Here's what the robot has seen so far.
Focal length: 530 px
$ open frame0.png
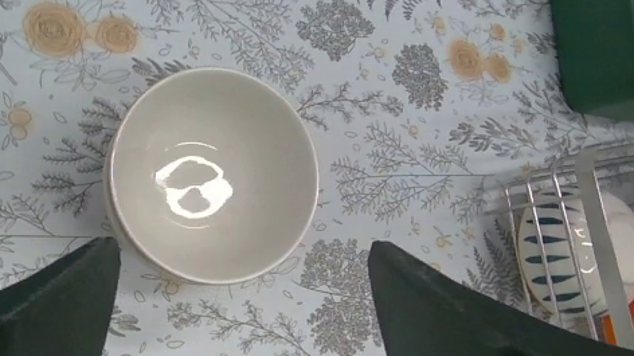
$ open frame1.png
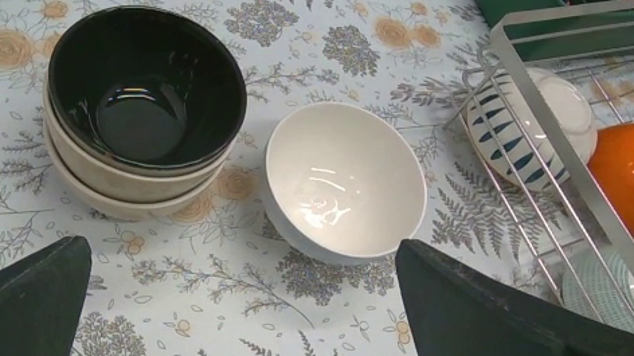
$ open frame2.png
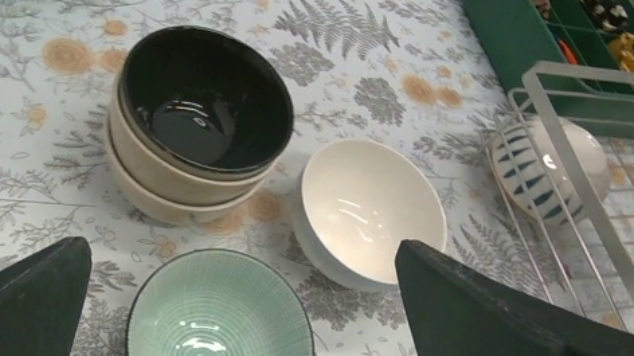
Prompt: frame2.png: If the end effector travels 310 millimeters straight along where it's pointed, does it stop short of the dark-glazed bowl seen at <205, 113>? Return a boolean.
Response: False

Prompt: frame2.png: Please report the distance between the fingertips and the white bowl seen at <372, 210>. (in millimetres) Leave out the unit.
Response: 293

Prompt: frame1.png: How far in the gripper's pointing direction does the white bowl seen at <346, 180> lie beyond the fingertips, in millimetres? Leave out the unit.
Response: 177

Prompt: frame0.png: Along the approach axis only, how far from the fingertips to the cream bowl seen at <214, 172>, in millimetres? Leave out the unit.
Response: 146

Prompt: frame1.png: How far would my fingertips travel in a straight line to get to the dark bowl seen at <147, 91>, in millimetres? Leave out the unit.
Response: 218

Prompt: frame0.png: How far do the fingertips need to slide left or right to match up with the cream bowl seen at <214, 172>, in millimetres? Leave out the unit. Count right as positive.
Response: -21

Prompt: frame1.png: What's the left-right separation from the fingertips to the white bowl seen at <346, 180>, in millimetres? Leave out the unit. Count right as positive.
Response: +74

